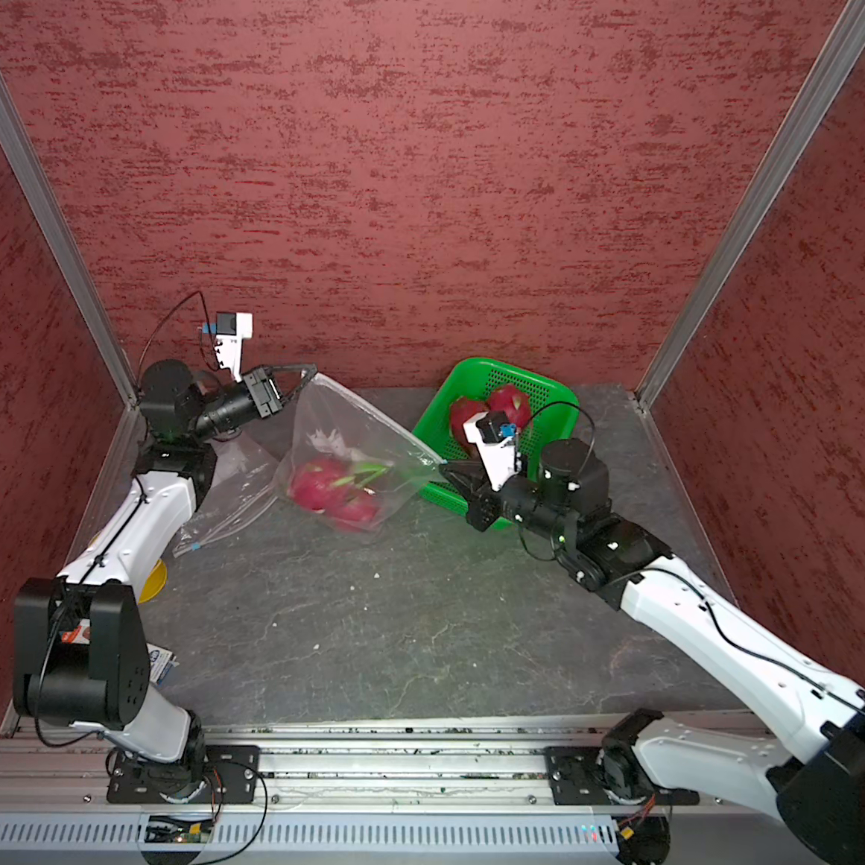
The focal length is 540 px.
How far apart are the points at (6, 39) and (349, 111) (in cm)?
48.3
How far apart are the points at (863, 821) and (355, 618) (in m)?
0.636
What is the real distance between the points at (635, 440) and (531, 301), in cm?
38.6
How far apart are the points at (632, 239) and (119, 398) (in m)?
1.118
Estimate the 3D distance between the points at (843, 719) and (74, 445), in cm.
114.8
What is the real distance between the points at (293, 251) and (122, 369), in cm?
49.4
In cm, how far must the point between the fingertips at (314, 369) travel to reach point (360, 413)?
8.8
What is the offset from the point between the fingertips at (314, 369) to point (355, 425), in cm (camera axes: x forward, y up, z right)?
1.5, -7.5, 5.6
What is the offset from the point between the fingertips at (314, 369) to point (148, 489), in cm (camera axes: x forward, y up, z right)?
-15.4, -15.1, -16.5
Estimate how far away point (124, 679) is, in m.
0.452
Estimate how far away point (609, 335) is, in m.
1.146
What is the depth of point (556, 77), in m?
0.777
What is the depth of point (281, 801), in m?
0.743
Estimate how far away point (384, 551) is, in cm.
98.0
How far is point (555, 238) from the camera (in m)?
0.968
